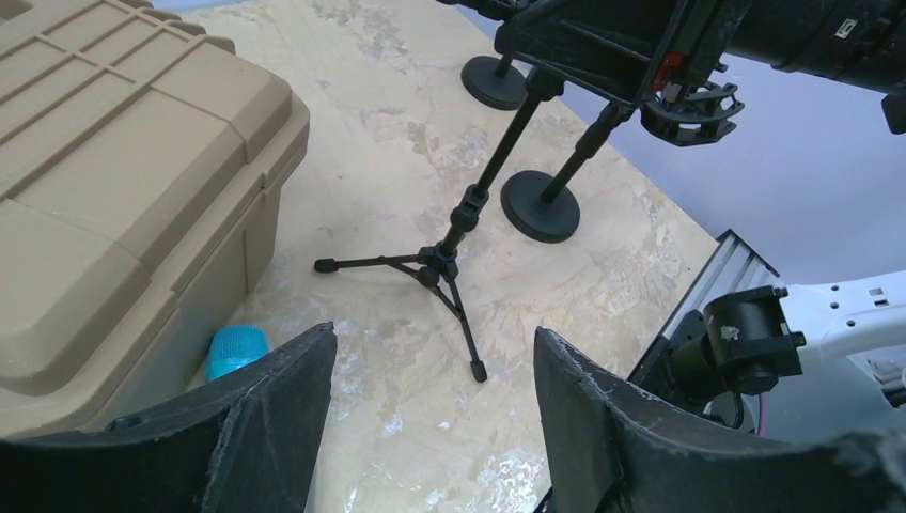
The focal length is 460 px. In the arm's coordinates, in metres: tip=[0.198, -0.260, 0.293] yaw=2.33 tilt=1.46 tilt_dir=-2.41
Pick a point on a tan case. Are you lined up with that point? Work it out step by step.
Tan case: at (155, 130)
Spot straight below the gripper: (343, 484)
Offset right in the image: about -0.134 m
Offset up in the image: about 0.120 m
Image right, in the arm's axes = (cos(yaw), sin(yaw)) = (cos(2.33), sin(2.33)) = (-0.688, 0.725)
Image up, in the arm's axes = (-sin(yaw), cos(yaw)) = (-0.725, -0.688)
Move = offset right * image right + offset up * image up = -0.134 * (-0.688, 0.725) + 0.120 * (-0.725, -0.688) = (0.005, -0.180) m
Goal = tip + move = (0.198, -0.260) + (0.005, -0.180) = (0.203, -0.440) m
Length of the move = sqrt(0.005^2 + (-0.180)^2) = 0.180 m
Lined up (within 0.02 m)? 0.180 >= 0.02, so no
